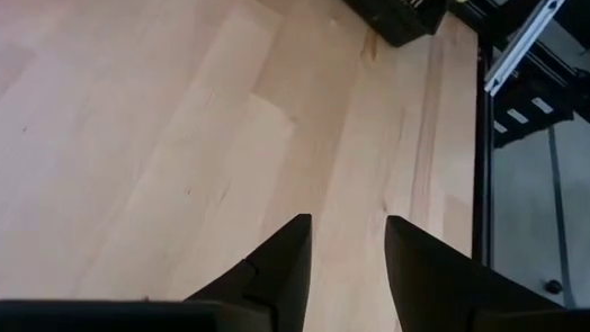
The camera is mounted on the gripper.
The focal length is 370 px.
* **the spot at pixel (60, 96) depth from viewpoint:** 25 cm
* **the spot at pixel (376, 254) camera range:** 32 cm
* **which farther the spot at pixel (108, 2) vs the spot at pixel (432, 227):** The spot at pixel (432, 227)
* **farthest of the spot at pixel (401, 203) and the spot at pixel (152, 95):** The spot at pixel (401, 203)
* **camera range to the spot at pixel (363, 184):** 34 cm
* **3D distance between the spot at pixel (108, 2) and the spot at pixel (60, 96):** 9 cm
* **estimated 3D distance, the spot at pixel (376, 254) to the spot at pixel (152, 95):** 23 cm
